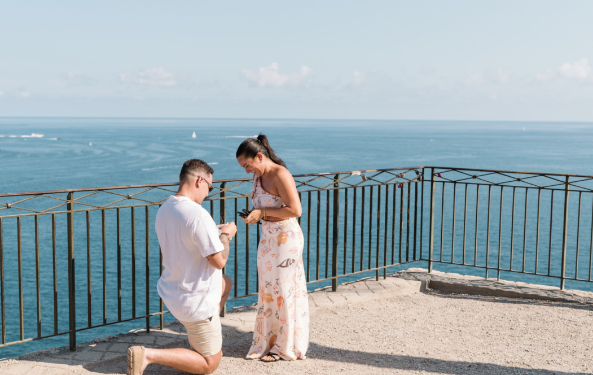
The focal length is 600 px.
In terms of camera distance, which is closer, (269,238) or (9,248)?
(269,238)

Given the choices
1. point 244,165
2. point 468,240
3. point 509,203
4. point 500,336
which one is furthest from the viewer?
point 509,203

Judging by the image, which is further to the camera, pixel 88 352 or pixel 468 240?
pixel 468 240

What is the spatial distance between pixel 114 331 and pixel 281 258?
77.1 feet

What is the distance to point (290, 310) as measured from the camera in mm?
4752

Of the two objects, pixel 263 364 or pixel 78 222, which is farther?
pixel 78 222

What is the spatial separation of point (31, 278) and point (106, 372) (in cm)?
3194

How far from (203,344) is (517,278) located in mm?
26078

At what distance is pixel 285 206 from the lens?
15.2 feet

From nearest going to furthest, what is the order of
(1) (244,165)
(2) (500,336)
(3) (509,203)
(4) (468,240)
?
(1) (244,165)
(2) (500,336)
(4) (468,240)
(3) (509,203)

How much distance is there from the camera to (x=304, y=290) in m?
4.84

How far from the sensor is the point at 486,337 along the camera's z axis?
551 centimetres

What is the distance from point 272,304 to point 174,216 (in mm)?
1223

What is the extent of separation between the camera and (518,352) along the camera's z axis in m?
5.08

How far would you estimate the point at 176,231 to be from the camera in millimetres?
4082

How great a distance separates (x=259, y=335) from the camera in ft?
16.0

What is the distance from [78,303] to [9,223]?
1902 centimetres

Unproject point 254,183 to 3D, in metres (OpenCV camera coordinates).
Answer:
(-0.34, -0.03, 4.80)

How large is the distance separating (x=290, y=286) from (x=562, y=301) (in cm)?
360

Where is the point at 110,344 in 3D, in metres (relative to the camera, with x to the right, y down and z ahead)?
(-1.58, 1.34, 5.06)

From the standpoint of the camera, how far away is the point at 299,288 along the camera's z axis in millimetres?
4786

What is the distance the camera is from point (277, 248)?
185 inches

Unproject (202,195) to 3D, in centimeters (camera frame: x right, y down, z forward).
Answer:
(-67, 6, 426)
